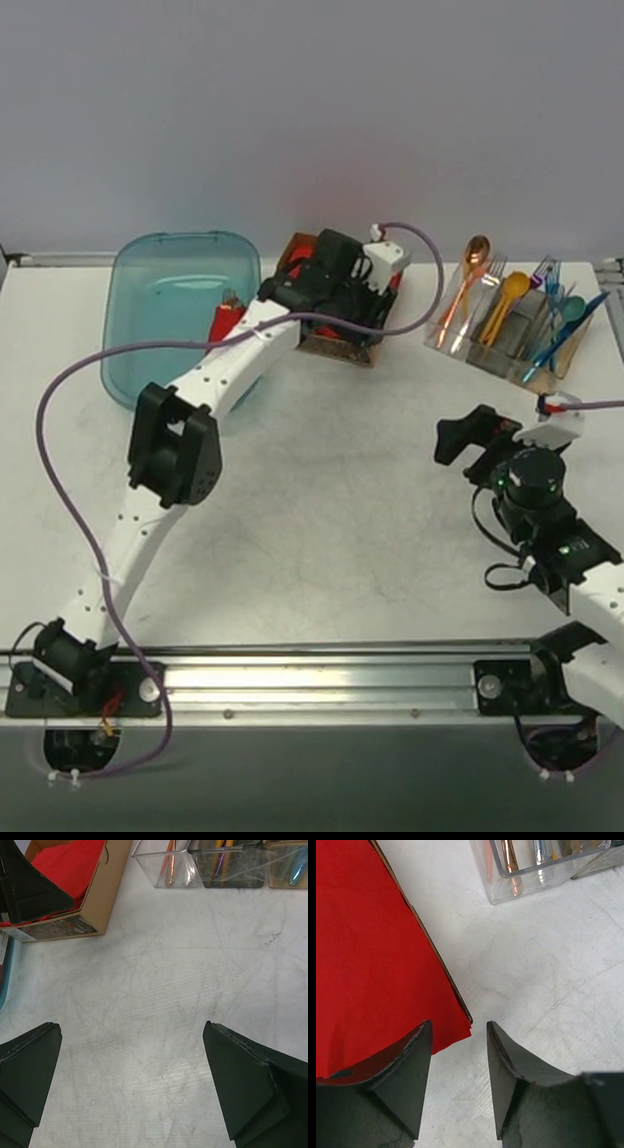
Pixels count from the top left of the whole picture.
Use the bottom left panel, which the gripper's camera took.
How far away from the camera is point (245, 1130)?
0.330ft

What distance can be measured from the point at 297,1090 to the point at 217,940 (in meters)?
0.256

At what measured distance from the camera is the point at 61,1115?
1.001 feet

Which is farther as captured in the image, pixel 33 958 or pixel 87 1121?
pixel 33 958

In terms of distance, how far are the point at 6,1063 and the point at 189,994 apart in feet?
0.764

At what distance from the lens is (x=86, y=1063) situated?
318 mm

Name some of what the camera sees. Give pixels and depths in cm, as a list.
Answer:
- holder (210, 869): 30.4 cm

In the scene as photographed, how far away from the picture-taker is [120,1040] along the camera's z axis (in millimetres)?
311

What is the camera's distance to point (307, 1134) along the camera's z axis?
7.0 centimetres

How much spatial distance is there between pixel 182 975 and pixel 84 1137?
8.70 inches

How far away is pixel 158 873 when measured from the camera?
1.126 ft

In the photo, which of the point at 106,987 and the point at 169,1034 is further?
the point at 106,987

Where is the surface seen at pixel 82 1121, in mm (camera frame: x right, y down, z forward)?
(-84, 151, 291)

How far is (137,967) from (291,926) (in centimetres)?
18.2

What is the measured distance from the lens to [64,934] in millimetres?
409

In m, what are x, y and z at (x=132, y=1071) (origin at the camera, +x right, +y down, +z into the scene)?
(-0.025, 0.089, 0.289)

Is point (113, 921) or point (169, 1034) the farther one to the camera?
point (113, 921)

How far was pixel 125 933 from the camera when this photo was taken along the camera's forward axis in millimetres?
374
